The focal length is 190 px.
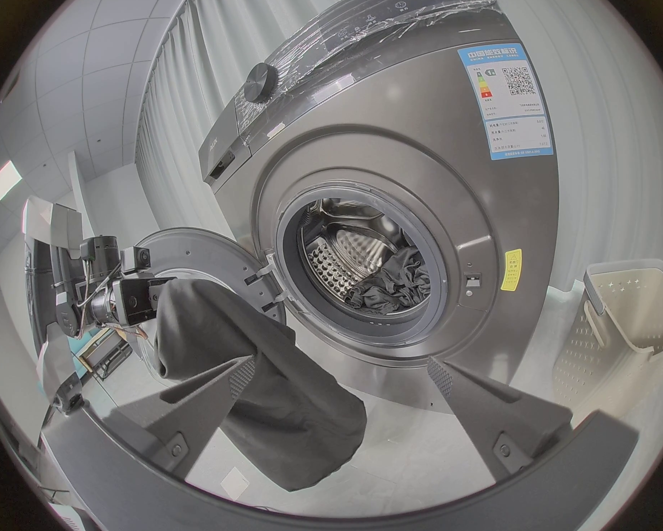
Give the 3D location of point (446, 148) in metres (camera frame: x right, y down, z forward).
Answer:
(0.110, -0.114, 0.144)

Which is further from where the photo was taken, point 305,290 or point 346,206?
point 346,206

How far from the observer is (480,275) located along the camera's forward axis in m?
0.190

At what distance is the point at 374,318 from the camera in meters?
0.428

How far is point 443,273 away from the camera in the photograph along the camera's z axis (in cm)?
21.6

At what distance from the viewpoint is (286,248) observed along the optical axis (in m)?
0.379

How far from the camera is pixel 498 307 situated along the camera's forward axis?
0.617 feet

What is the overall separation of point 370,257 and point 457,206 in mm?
469

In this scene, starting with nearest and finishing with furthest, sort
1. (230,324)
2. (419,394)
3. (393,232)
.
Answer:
(230,324) < (419,394) < (393,232)

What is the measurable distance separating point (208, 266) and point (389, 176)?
1.256 ft

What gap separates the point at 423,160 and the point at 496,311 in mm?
213

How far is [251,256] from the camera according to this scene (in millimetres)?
404

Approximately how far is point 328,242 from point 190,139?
5.093ft

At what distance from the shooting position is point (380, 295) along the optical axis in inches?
16.55

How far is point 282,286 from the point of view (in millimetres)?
452

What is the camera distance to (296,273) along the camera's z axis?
422 millimetres

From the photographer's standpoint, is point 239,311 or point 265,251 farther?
point 265,251

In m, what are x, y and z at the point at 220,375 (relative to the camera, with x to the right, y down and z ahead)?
(-0.049, 0.048, 0.067)

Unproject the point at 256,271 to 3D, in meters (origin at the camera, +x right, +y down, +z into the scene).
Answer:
(-0.167, 0.012, 0.399)

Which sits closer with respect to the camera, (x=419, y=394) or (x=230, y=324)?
(x=230, y=324)

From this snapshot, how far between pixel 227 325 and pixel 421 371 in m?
0.369

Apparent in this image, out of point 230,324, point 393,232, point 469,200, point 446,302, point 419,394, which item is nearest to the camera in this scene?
point 469,200

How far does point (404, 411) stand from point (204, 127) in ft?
6.207
